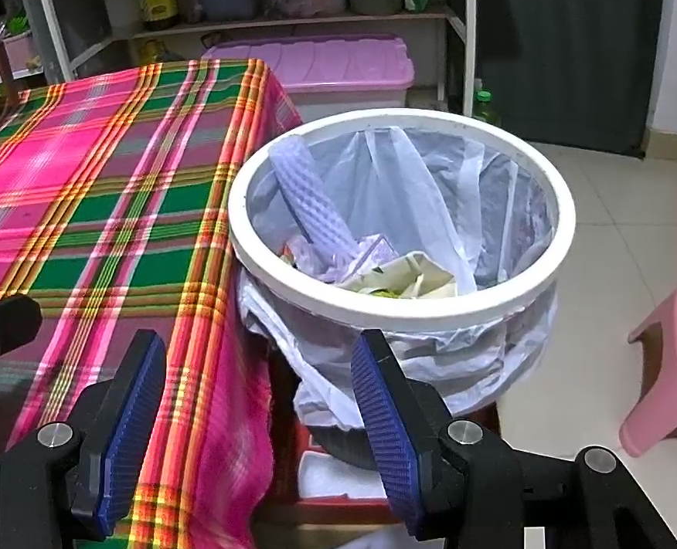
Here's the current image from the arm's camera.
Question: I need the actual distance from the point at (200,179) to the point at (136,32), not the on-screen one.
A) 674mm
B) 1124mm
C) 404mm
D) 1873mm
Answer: B

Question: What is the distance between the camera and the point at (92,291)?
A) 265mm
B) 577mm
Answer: A

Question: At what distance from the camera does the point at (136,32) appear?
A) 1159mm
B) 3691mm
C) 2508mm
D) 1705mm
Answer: A

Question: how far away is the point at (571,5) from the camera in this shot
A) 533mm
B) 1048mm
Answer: B

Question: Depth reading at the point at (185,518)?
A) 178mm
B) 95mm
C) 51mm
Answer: A

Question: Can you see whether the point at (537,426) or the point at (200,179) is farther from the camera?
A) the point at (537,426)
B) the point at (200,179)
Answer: A

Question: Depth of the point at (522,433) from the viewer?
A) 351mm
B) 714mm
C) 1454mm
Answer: B

